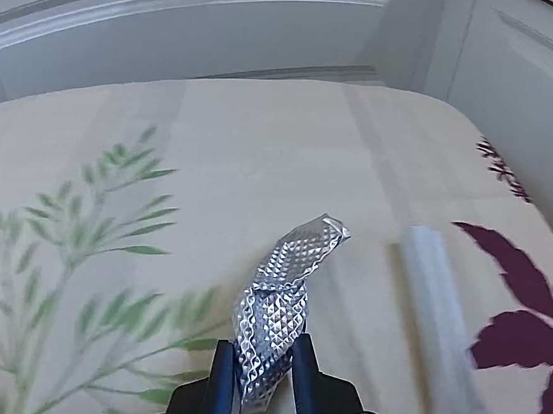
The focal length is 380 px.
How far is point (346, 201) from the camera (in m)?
0.189
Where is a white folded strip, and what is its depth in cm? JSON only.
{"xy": [435, 311], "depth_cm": 14.4}
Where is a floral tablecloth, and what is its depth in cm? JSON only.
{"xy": [69, 186], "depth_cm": 19.1}
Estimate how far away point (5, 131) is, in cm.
23.6
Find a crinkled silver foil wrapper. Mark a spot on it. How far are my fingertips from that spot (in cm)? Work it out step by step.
Where the fingertips would meet: pixel (261, 356), depth ≈ 13.1 cm
Crinkled silver foil wrapper: pixel (282, 299), depth ≈ 13.4 cm
Ahead = object depth − fingertip depth = 13.4 − 13.1 = 0.3 cm
Right of the fingertips ≈ 0.7 cm
Down from the fingertips ≈ -2.0 cm
Total distance = √(ahead² + right² + down²) = √(0.3² + 0.7² + (-2.0)²) = 2.1 cm
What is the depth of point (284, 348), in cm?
12.0
